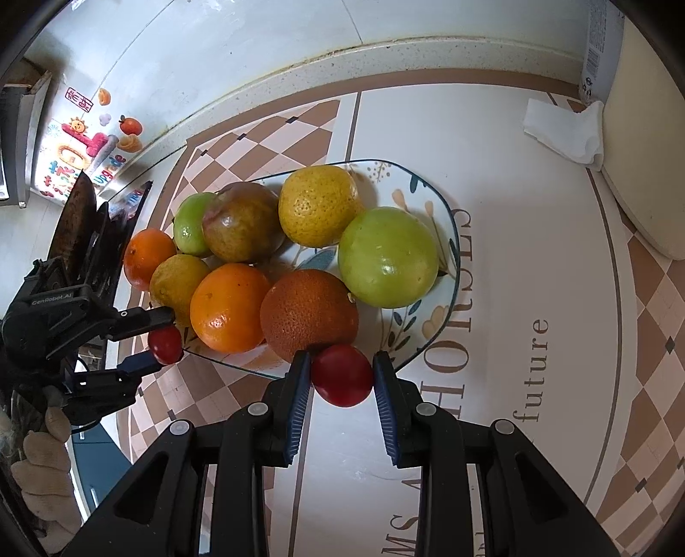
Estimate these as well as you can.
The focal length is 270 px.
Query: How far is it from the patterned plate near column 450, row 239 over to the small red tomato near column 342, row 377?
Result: Roughly 9.6 cm.
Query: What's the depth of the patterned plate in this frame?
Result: About 14.0 cm.
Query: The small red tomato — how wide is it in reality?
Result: Best guess: 2.6 cm.
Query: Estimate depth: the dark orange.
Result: Roughly 12.7 cm.
